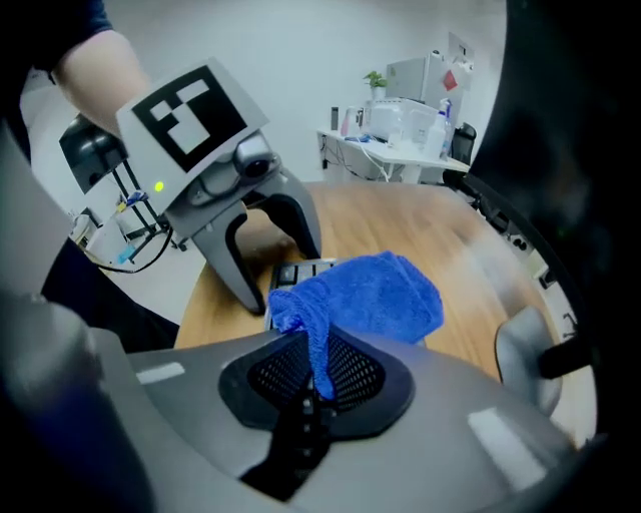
### Depth to the point at (273, 240), please.
Maybe 8.7 inches.

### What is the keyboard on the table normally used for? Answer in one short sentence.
It is used for typing on a computer.

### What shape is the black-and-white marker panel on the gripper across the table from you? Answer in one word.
Square

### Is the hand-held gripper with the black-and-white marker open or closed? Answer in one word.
Open

